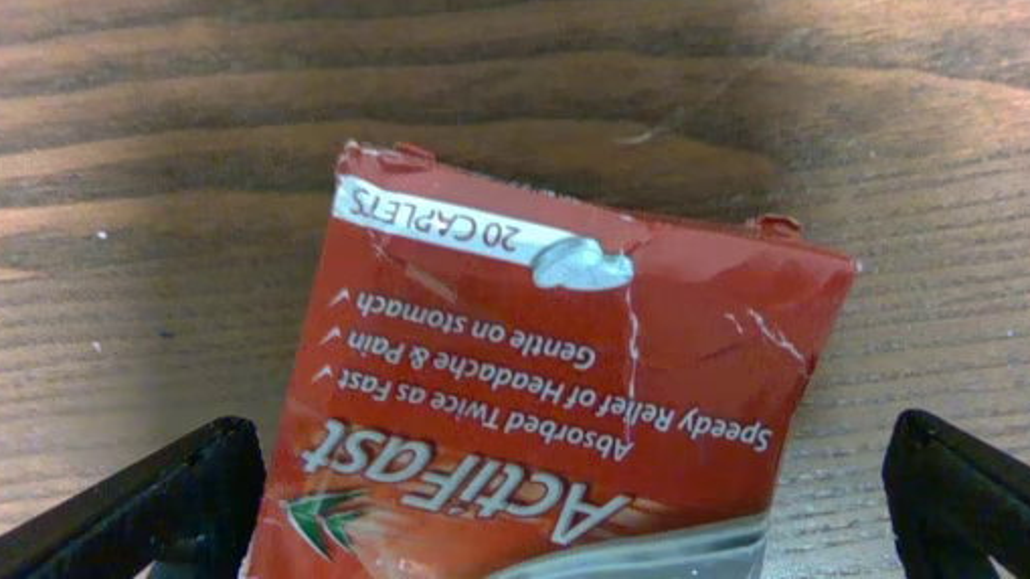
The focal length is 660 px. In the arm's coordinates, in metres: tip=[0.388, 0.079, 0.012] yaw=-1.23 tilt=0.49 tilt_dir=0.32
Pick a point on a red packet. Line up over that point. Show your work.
Red packet: at (561, 347)
Where the gripper would land: (553, 448)
Offset right in the picture: about 0.001 m
Offset up in the picture: about 0.017 m
Picture right, in the arm's axes = (cos(yaw), sin(yaw)) = (cos(-1.23), sin(-1.23)) = (0.334, -0.942)
Picture up, in the arm's axes = (-sin(yaw), cos(yaw)) = (0.942, 0.334)
Move = offset right * picture right + offset up * picture up = 0.001 * (0.334, -0.942) + 0.017 * (0.942, 0.334) = (0.016, 0.005) m
Goal = tip + move = (0.388, 0.079) + (0.016, 0.005) = (0.404, 0.084) m
Distance to move = sqrt(0.016^2 + 0.005^2) = 0.017 m
Lined up before moving (within 0.02 m)? 0.017 < 0.02, so yes
